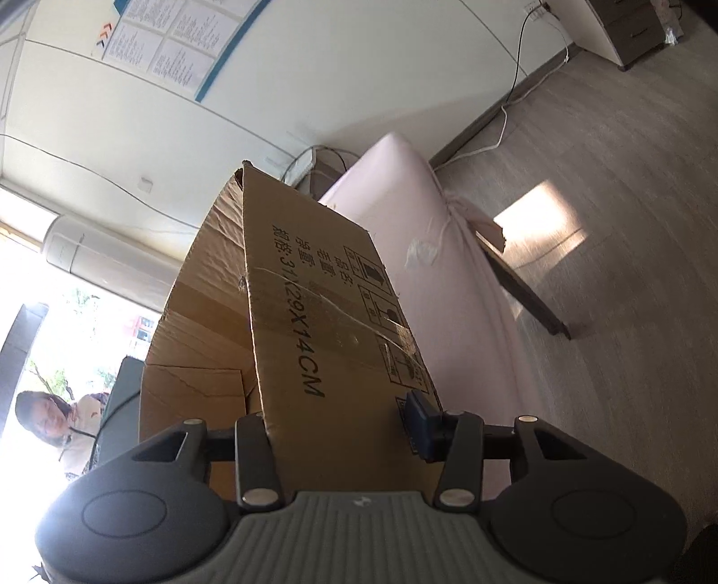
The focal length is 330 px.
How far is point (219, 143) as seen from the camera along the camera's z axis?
1.48m

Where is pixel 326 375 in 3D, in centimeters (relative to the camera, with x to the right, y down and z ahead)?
(-1.2, 1.9, 11.5)

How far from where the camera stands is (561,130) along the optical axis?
109.8cm

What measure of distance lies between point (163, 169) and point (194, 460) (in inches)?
79.36

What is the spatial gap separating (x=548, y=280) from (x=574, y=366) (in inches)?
12.33

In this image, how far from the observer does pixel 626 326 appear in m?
0.73

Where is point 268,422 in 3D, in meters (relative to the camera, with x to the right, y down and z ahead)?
(-0.026, 0.029, 0.089)

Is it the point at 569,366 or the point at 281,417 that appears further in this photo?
the point at 569,366

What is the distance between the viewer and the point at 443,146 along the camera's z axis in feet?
5.25

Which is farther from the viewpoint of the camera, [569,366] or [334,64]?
[334,64]

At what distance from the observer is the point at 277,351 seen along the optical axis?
108 millimetres

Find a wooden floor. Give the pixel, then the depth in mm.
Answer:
(606,201), 873 mm

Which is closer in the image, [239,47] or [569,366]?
[569,366]

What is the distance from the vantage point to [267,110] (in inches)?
54.24

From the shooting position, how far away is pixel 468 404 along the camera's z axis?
260 mm

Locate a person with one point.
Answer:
(50,417)

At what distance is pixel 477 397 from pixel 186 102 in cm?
180.6

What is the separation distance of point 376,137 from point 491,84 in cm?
68.5

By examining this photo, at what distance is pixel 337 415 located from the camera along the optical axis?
10.6 centimetres
